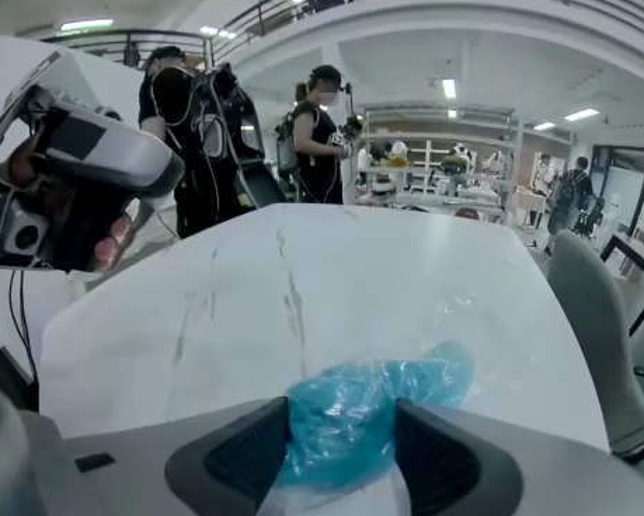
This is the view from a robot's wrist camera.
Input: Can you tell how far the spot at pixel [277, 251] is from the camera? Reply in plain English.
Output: 13.1 inches.
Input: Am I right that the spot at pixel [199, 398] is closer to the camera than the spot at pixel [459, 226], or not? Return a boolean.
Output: true
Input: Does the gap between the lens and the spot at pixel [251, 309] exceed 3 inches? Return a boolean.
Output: true
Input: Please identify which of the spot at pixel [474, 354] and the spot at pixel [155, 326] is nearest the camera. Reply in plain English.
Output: That's the spot at pixel [474, 354].
